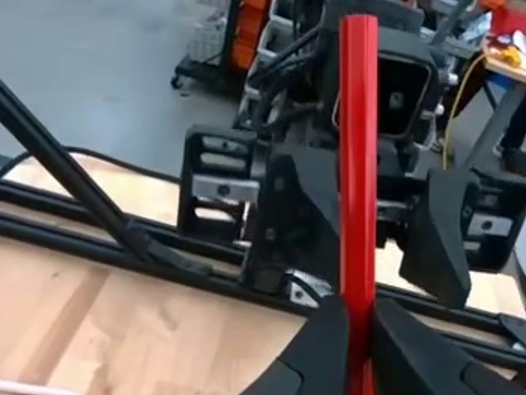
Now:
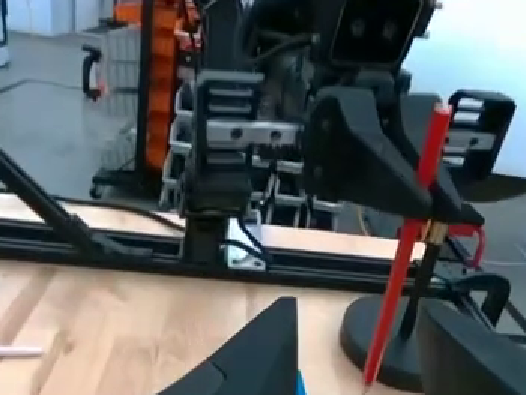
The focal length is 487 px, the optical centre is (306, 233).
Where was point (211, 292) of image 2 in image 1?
[264, 330]
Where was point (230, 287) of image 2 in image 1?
[285, 326]
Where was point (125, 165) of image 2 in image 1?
[210, 60]
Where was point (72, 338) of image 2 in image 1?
[112, 379]
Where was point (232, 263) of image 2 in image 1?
[293, 297]
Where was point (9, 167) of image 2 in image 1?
[66, 168]
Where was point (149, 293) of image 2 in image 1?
[200, 321]
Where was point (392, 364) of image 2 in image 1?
out of view
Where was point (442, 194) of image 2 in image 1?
moved
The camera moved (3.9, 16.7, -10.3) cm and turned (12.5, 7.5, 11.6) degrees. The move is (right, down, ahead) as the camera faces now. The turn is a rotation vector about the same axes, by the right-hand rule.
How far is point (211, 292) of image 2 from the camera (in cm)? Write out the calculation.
Same point in image 1: (264, 330)
Lens distortion: small
Without the rotation = (264, 330) rotated by (-12.5, -7.5, -11.6) degrees = (227, 464)
Shift in y = 464 - 292 = 172 px
Pixels from centre = 464 - 233 = 231 px
Depth = (focal length × move down - pixels from centre × move ahead) / shift = (487 × 16.7 - 231 × (-10.3)) / 172 = (8132.9 - (-2379.3)) / 172 = 10512.2 / 172 = 61.1 cm
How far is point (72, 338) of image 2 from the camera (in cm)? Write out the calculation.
Same point in image 1: (112, 379)
Lens distortion: small
Without the rotation = (112, 379) rotated by (-12.5, -7.5, -11.6) degrees = (59, 571)
Shift in y = 571 - 338 = 233 px
Pixels from centre = 571 - 233 = 338 px
Depth = (focal length × move down - pixels from centre × move ahead) / shift = (487 × 16.7 - 338 × (-10.3)) / 233 = (8132.9 - (-3481.4)) / 233 = 11614.3 / 233 = 49.8 cm
